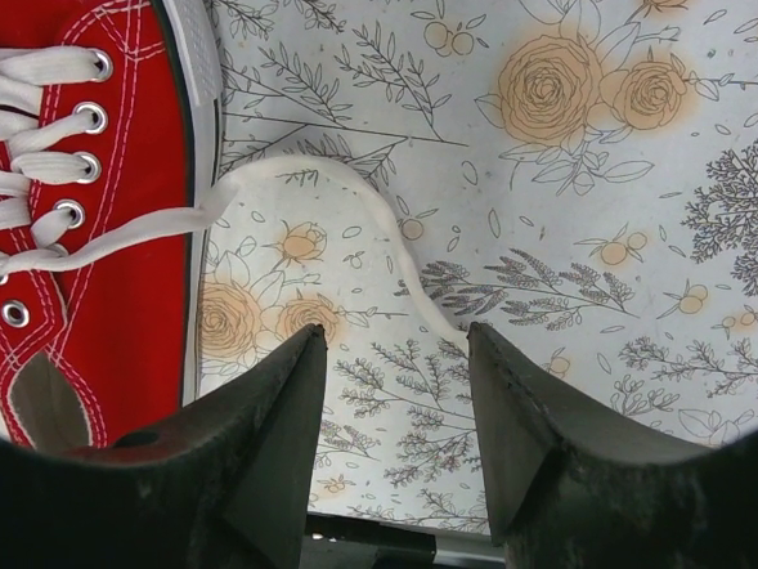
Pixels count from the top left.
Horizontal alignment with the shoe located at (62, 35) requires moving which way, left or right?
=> Should be left.
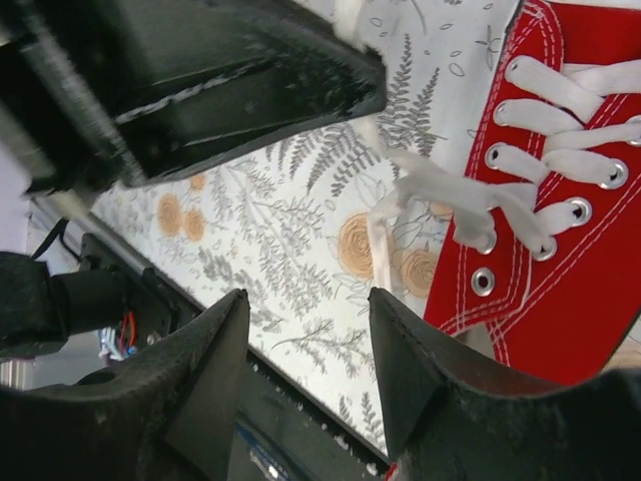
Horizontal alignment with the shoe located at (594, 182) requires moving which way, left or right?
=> Should be right.
